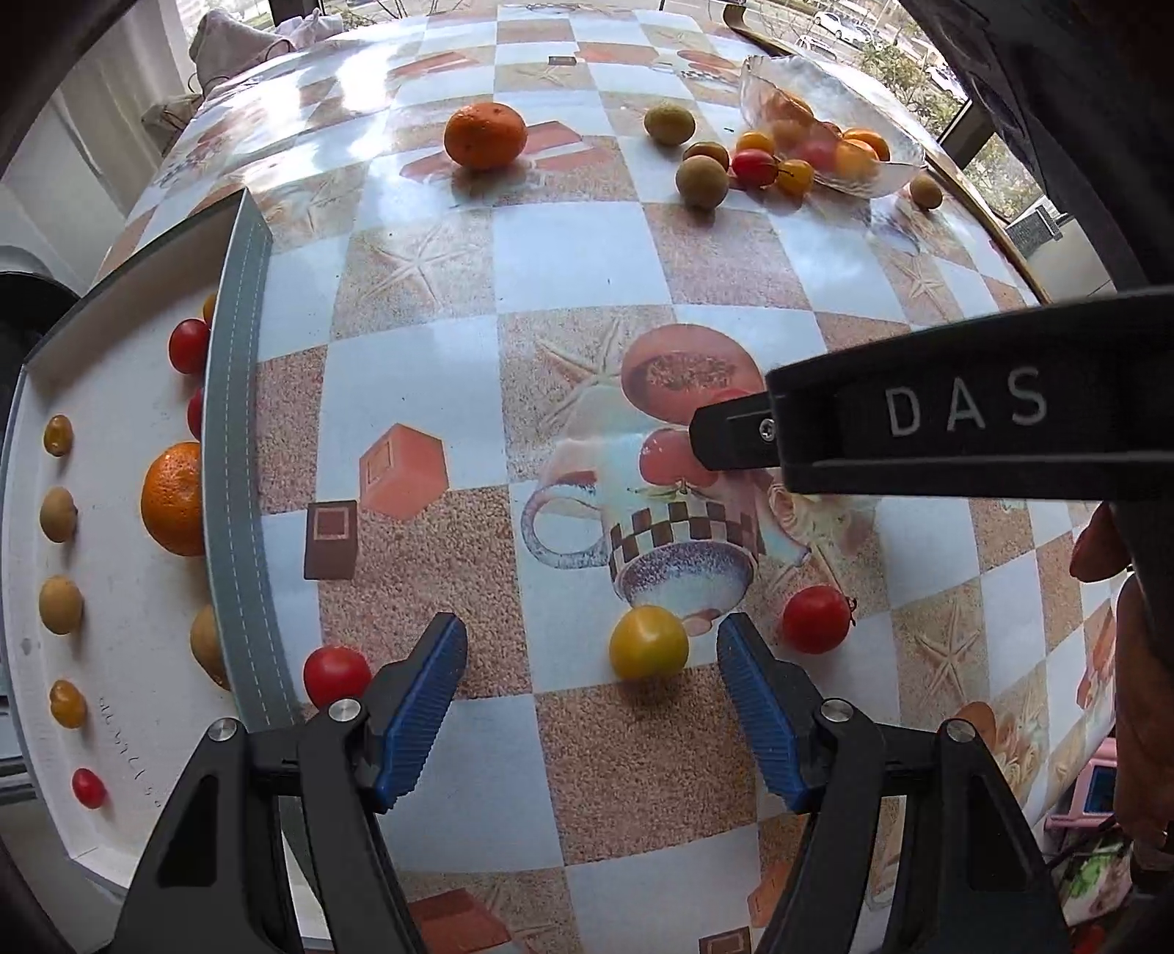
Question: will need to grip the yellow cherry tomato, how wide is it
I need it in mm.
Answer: Maybe 22 millimeters.

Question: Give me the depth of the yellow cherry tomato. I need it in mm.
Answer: 115 millimeters from the camera.

